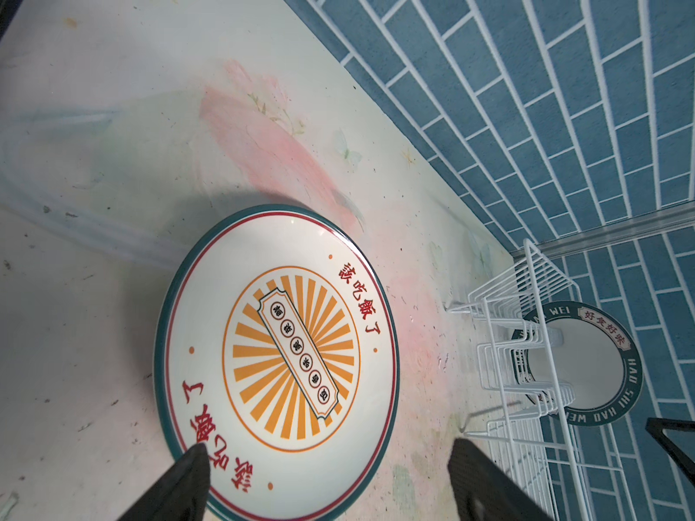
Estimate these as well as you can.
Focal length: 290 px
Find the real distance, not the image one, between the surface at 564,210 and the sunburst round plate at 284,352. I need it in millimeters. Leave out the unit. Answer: 677
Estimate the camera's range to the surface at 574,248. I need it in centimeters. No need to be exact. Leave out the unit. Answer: 72
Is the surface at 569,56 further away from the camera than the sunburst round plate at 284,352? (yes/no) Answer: yes
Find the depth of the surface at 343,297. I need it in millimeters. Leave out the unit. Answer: 263
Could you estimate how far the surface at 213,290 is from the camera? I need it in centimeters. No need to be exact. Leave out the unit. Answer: 18
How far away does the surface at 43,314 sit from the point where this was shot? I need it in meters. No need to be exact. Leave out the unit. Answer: 0.12
